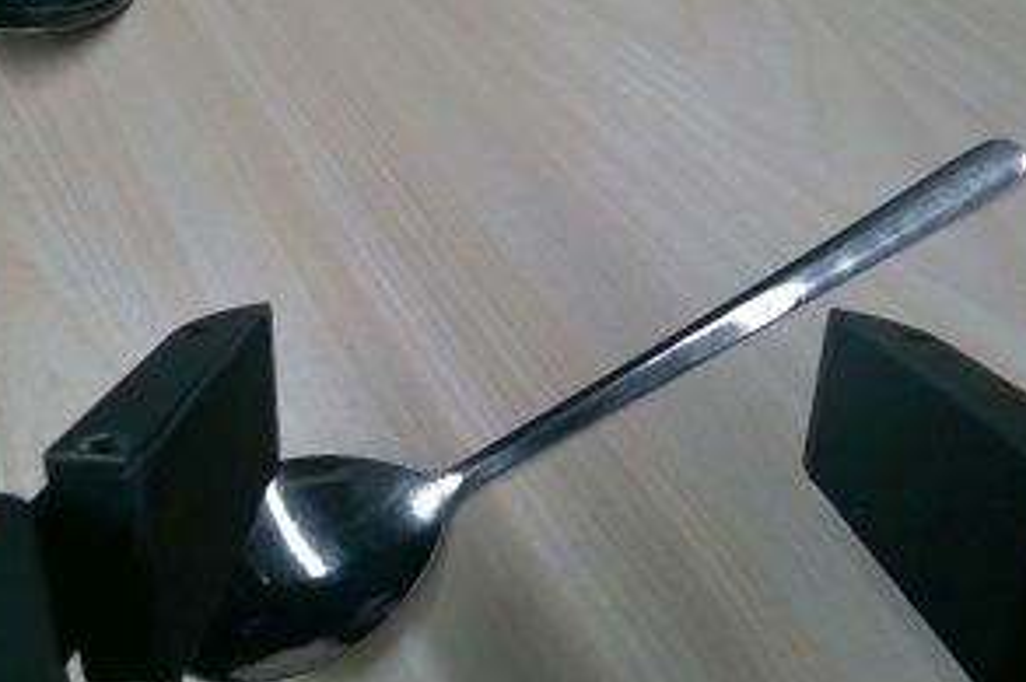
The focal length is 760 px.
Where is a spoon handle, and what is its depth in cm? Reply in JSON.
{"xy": [957, 190], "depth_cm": 15.5}
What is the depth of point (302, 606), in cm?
11.9
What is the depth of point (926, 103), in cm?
16.6
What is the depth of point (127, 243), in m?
0.174
